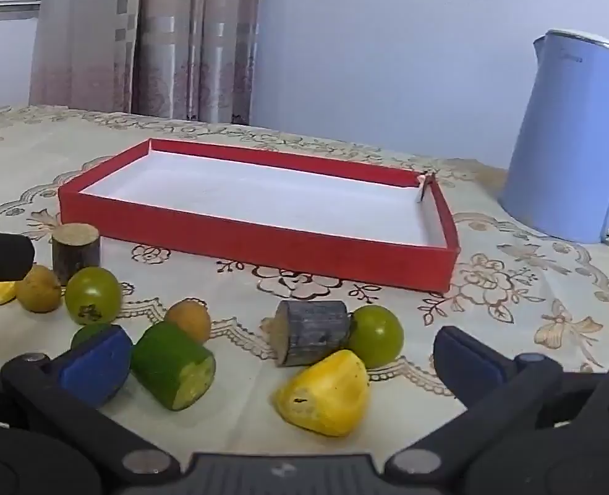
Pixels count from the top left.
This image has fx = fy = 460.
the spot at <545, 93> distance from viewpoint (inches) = 17.9
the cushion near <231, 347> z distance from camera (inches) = Not in the image.
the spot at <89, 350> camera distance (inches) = 4.2
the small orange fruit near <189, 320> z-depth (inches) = 9.5
